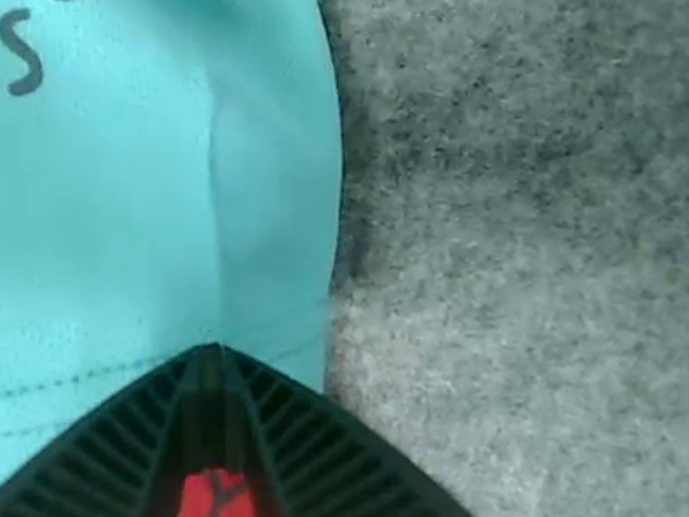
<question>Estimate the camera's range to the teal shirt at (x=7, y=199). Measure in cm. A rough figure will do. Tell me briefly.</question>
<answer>The estimated depth of the teal shirt at (x=7, y=199) from the camera is 11 centimetres.</answer>
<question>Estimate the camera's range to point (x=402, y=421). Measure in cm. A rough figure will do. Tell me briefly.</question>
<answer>The estimated depth of point (x=402, y=421) from the camera is 19 centimetres.</answer>
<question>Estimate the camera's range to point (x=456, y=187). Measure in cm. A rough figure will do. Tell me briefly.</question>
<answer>The estimated depth of point (x=456, y=187) from the camera is 18 centimetres.</answer>
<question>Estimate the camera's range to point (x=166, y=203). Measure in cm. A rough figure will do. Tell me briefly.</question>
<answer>The estimated depth of point (x=166, y=203) from the camera is 12 centimetres.</answer>
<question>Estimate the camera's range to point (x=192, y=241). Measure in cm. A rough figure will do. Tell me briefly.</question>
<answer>The estimated depth of point (x=192, y=241) from the camera is 12 centimetres.</answer>
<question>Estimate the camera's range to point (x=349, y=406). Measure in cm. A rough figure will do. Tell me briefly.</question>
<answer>The estimated depth of point (x=349, y=406) from the camera is 19 centimetres.</answer>
